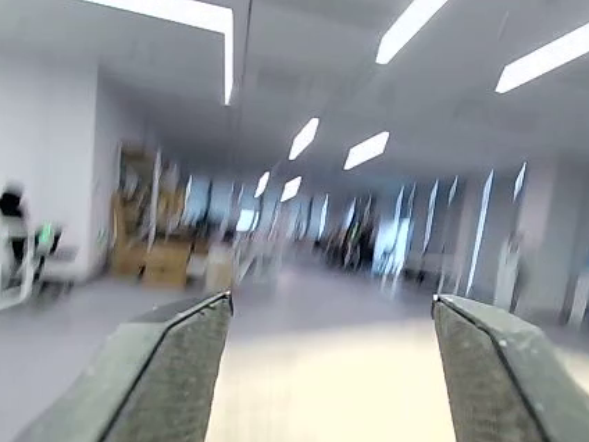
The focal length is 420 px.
Tell me the distance between the camera and the spot at pixel (504, 324). Tell me briefly.
Estimated at 7.0 cm.

Checking: how far is the spot at pixel (222, 300) from my camera right now? Tell me briefly.
That's 9.8 cm.

Tell me how far it is between the spot at pixel (222, 300) and the spot at pixel (179, 392). Tell me briefly.
Just about 2.9 cm.

Does the spot at pixel (467, 364) fall at a range of less than 5 cm from the camera?
no

Estimate depth: the spot at pixel (525, 364). Tell me briefly.
Looks like 5.9 cm.

What distance separates the spot at pixel (467, 364) from the spot at pixel (213, 373)? Tell me briefly.
Around 5.3 cm.

What's the camera depth reading for the spot at pixel (213, 373)? Tell me briefly.
The depth is 9.0 cm.

